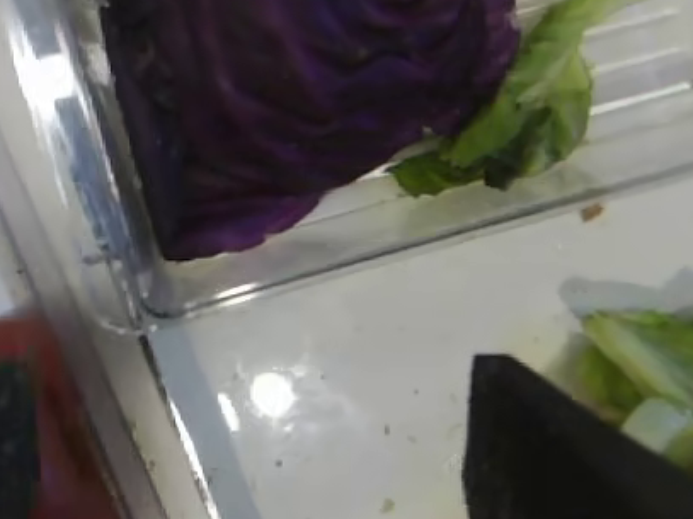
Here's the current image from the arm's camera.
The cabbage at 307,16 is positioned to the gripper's right.
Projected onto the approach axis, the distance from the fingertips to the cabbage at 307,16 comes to 101 mm.
